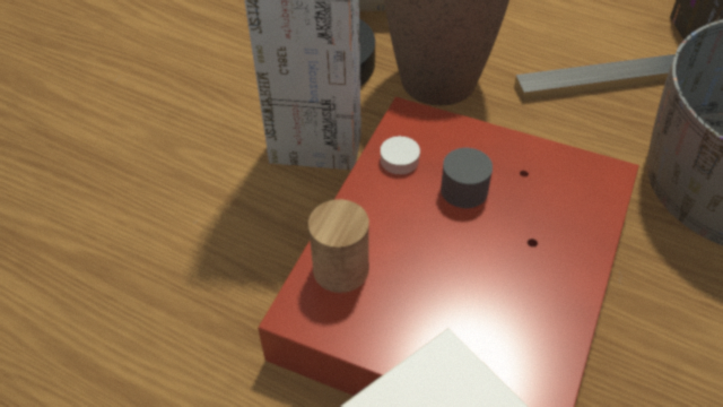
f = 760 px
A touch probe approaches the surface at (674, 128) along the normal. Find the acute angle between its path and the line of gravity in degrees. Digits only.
87
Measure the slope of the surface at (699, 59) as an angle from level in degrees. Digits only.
87
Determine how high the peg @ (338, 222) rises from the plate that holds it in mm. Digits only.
36
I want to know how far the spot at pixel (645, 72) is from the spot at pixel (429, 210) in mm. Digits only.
204
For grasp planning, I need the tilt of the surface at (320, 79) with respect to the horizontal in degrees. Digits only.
90
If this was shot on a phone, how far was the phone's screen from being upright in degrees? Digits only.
50
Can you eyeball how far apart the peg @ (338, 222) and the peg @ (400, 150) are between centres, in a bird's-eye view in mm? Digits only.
79
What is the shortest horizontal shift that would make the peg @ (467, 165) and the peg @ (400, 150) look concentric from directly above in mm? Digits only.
40
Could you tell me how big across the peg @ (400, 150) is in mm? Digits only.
21
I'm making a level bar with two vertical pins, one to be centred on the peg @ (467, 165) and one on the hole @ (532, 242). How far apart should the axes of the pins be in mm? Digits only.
47
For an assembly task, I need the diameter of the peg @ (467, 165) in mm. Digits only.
25
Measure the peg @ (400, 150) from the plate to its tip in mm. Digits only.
8
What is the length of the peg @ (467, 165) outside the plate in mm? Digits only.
19
